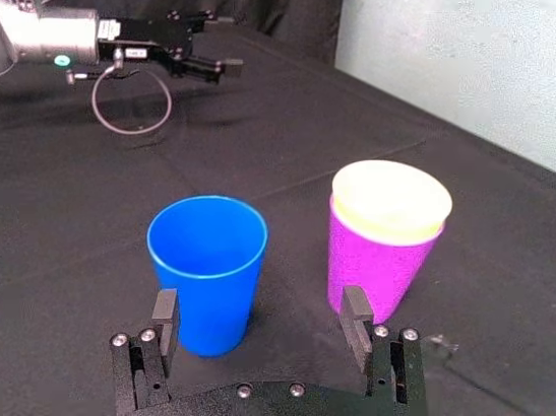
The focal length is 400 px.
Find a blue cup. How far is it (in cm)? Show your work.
Position in the image: (206, 240)
Edge pixels: (194, 197), (240, 340)
Span in the image = √((240 − 194)² + (340 − 197)²) = 150 px
Physical span ≈ 9.0 cm
Depth = focal length × physical span ÷ span in the image = 400 × 9.0 ÷ 150 = 24.0 cm
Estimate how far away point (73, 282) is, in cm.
28.7
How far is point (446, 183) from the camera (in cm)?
39.7
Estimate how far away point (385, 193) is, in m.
0.227
